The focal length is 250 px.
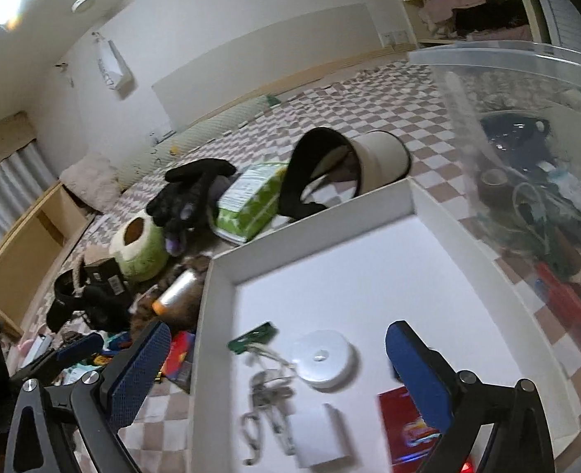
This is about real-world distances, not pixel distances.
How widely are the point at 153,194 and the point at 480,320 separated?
1.037 metres

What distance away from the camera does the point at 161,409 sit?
22.2 cm

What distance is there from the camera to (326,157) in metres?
0.426

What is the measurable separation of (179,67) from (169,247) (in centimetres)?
104.0

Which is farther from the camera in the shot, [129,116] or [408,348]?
[129,116]

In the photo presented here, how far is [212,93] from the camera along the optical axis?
3.521 feet

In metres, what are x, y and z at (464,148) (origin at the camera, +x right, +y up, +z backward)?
(0.172, 0.089, -0.197)

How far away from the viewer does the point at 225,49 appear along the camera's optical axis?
94.4cm

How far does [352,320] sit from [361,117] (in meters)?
0.548

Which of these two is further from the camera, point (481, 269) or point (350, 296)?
point (350, 296)

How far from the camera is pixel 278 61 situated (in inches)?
40.29

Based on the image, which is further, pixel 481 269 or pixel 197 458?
pixel 481 269

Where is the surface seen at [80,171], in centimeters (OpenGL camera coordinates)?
(-102.8, 34.3, -91.3)

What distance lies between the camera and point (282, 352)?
23.3 centimetres

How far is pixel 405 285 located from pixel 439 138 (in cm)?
33.9

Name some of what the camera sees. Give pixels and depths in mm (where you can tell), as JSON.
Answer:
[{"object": "black-and-white visor", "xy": [345, 160], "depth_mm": 470}, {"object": "round white disc", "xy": [325, 355], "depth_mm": 194}, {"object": "white charger plug", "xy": [321, 436], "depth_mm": 138}, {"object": "white shallow box", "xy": [413, 205], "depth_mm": 291}, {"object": "red cigarette pack", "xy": [413, 432], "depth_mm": 114}, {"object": "clear plastic bin", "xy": [525, 139]}]

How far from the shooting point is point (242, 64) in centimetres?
100.7

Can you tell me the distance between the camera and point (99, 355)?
1.027 ft
